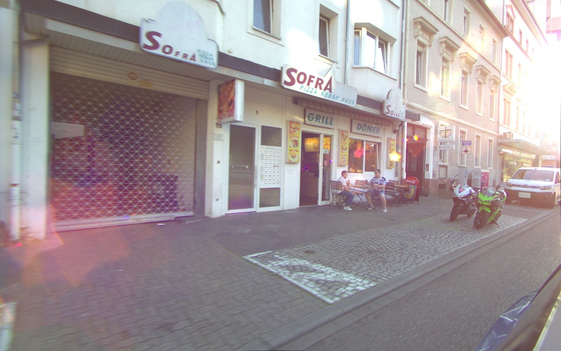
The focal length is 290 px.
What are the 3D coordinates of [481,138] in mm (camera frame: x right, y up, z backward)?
(14159, 2261, -20064)

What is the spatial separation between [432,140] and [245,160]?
34.0 feet

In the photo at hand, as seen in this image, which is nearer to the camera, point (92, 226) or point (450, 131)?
point (92, 226)

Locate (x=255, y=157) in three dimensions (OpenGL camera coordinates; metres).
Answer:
(-0.59, 0.38, -7.93)

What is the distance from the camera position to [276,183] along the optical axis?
8485mm

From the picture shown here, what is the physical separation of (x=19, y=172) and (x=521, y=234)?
10.7m

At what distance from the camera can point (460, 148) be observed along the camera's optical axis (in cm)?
1727

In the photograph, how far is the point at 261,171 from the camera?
812 centimetres

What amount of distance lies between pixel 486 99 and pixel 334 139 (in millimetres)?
16467

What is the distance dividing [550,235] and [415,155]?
897 centimetres

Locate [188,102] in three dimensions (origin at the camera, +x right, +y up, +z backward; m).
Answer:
(-2.54, 1.92, -8.36)

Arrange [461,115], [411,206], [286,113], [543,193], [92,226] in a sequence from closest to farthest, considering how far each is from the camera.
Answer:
[92,226]
[286,113]
[411,206]
[543,193]
[461,115]

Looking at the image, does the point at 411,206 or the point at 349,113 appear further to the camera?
the point at 411,206

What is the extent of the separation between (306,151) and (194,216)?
9.54m

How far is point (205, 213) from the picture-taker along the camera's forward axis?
24.2 ft

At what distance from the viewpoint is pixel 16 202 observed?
472cm

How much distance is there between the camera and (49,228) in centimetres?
546

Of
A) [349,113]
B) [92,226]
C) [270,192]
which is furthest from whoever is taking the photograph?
[349,113]

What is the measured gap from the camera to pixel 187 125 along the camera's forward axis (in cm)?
709

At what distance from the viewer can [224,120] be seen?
684cm

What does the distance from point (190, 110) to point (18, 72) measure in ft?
12.9

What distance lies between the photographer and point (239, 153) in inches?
395

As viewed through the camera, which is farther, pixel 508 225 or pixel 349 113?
pixel 349 113
